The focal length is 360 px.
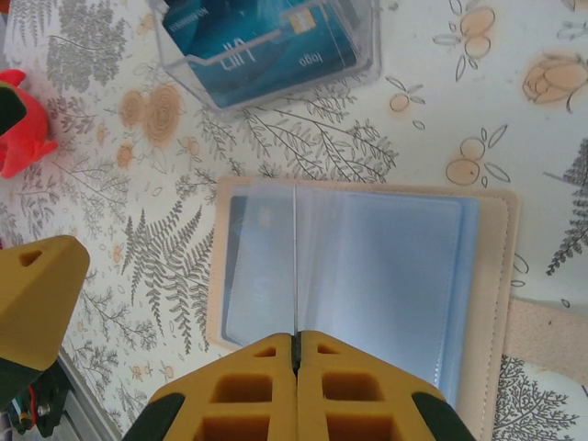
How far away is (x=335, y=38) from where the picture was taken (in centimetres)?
15.9

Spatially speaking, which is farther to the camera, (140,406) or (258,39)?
(140,406)

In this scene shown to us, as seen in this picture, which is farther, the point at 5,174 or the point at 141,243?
the point at 5,174

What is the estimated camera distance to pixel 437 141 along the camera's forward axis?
0.510 feet

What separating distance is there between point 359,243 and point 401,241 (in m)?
0.019

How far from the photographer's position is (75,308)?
0.343 m

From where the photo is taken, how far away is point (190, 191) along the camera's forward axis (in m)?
0.249

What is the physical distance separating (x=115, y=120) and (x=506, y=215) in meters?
0.300

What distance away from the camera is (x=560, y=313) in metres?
0.129

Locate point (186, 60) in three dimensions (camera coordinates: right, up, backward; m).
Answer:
(-0.055, 0.081, -0.183)

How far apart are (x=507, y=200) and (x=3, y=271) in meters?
0.171

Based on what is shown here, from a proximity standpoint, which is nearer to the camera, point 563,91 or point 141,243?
point 563,91

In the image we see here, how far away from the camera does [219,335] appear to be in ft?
0.723

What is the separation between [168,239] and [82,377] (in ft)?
0.614

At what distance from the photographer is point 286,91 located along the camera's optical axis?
0.196 meters

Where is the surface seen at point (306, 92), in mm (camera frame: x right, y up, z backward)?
(6, 68, -194)

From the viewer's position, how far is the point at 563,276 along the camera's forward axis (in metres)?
0.130

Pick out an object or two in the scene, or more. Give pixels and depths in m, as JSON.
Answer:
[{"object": "tan card holder", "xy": [501, 276], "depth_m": 0.140}]
